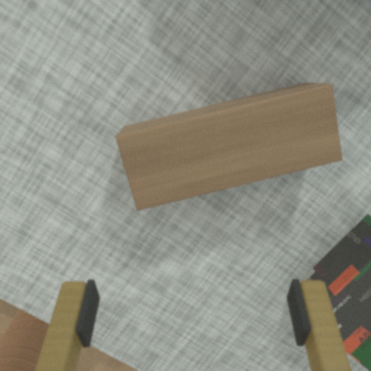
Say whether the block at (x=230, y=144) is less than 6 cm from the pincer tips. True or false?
False
